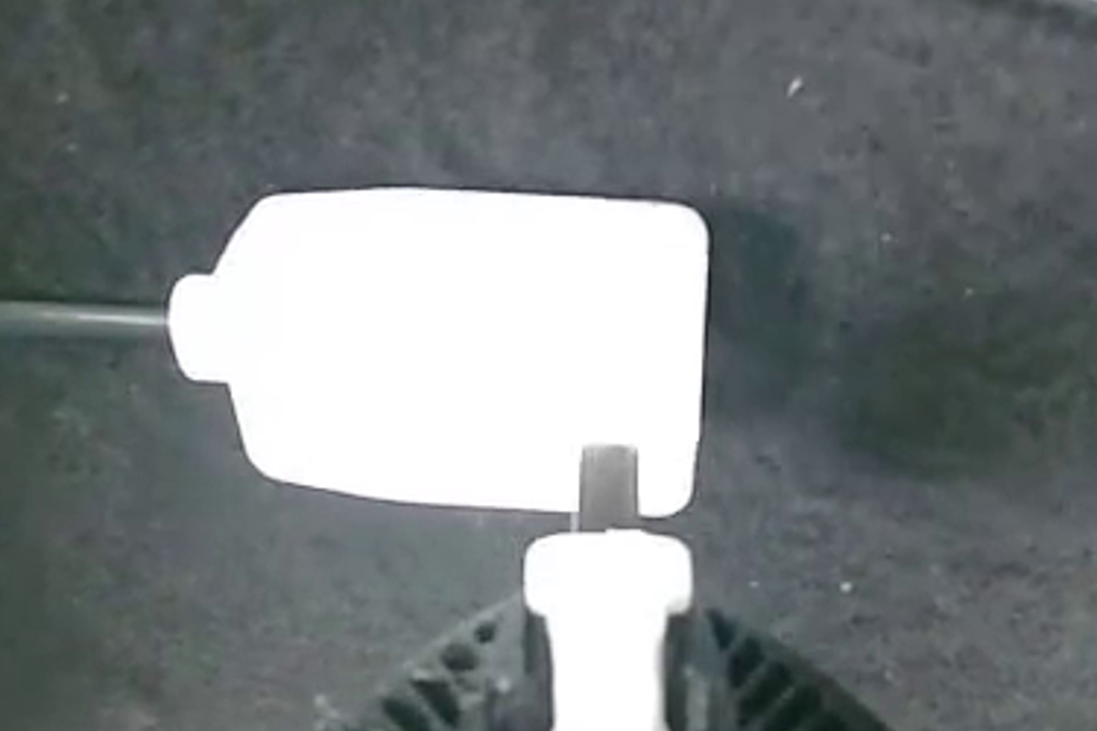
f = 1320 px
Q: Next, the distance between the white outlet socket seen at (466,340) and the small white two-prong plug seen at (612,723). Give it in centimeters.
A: Approximately 3.9cm
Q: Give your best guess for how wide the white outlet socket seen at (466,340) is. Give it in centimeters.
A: Approximately 3.2cm
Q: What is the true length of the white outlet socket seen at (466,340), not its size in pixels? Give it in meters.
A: Approximately 0.053m
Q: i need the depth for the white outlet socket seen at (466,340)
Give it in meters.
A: Approximately 0.128m
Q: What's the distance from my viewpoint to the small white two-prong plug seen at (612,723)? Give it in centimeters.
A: Approximately 12.4cm
